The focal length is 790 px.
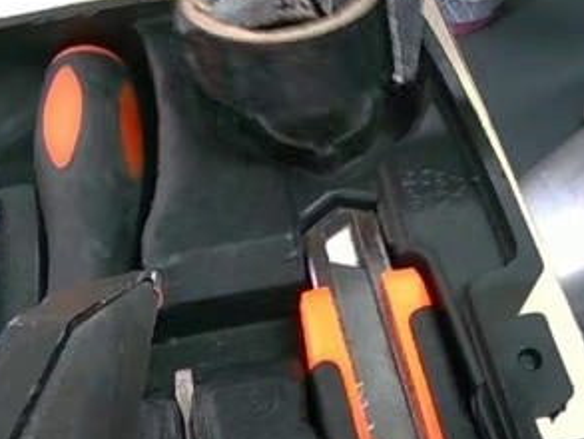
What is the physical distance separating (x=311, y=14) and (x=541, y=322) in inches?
3.22

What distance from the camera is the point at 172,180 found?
189 mm

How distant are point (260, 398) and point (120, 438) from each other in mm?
68

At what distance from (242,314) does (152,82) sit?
0.069 metres

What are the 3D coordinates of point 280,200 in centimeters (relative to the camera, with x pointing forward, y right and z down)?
(18.4, -0.3, -0.4)

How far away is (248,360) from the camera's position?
0.583 feet

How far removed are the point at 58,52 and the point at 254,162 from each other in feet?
0.228

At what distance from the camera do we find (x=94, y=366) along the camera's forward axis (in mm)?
82

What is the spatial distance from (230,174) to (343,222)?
0.029m

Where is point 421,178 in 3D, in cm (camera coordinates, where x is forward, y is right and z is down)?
(18.4, 3.0, -1.0)

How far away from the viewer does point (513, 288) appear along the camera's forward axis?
160mm

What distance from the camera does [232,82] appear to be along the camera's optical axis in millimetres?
172

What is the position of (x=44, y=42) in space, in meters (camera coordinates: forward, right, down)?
(0.220, -0.066, -0.047)

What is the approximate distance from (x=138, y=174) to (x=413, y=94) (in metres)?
0.070

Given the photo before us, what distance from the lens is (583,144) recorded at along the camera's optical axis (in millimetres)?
406

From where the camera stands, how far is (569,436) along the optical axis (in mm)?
155

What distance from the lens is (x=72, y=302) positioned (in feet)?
0.297

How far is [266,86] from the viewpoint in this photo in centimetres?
16.9
